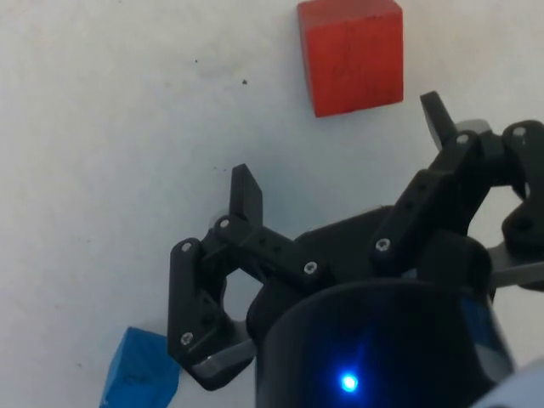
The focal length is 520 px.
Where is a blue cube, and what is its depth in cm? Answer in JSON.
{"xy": [142, 380], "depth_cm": 40.1}
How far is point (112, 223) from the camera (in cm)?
37.5
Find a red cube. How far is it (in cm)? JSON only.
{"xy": [352, 37], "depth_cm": 26.1}
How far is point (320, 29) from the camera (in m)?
0.258
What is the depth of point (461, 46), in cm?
31.9
